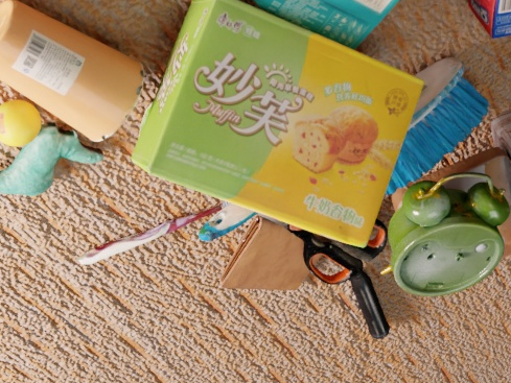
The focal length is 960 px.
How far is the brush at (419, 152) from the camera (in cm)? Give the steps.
Opposite edges: (200, 240), (463, 65)
Physical span across the view ≈ 30.2 cm
Span in the image = √((463 - 200)² + (240 - 65)²) = 316 px
Depth = focal length · physical span / span in the image = 960 · 30.2 / 316 = 91.7 cm
